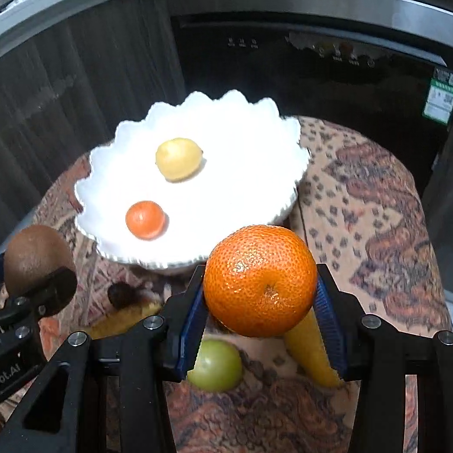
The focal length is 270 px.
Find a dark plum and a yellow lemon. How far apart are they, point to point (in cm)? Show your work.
Dark plum: at (120, 295), depth ≈ 23.5 cm
Yellow lemon: at (178, 159), depth ≈ 32.3 cm
Difference across the image ≈ 15.5 cm
Depth difference = 32.3 − 23.5 = 8.8 cm
Straight-line distance = √(difference across the image² + depth difference²) = √(15.5² + 8.8²) = 17.8 cm
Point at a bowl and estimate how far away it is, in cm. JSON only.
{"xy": [257, 146], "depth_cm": 35.6}
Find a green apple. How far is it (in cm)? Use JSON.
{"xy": [214, 365], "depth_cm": 17.1}
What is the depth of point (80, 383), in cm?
4.3
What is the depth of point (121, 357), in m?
0.06
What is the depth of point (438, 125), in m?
0.34
